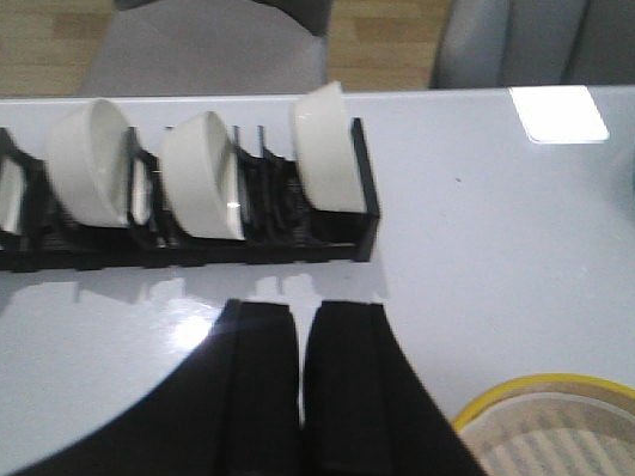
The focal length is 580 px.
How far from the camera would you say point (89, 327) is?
52.2 centimetres

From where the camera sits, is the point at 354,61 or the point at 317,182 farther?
the point at 354,61

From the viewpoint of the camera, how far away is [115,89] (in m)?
1.09

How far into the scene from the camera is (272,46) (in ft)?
3.95

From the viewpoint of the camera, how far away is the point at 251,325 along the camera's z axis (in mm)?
105

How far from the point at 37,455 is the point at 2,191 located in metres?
0.23

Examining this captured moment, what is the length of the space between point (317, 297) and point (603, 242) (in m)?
0.31

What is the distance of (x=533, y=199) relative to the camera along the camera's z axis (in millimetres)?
648

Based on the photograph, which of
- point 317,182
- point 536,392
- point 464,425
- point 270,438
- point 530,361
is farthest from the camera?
point 530,361

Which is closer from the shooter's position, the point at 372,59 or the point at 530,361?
the point at 530,361

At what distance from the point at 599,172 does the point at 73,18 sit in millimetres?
1870

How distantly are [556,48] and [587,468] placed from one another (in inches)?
25.22

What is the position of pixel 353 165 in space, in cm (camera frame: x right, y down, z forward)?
(3.0, -6.1, 49.3)

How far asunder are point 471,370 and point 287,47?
0.87 meters

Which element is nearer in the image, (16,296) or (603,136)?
(16,296)

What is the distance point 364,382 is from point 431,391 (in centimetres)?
45.1

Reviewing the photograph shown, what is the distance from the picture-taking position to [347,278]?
572 mm

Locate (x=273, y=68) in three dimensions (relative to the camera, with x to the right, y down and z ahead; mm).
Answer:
(-89, -341, 1167)

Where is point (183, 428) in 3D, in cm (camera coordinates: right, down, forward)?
(-1.7, 2.4, 7.5)

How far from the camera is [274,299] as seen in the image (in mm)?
554

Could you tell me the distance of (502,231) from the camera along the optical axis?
0.62m

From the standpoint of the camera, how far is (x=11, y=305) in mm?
527

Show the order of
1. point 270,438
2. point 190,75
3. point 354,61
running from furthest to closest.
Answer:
point 354,61
point 190,75
point 270,438
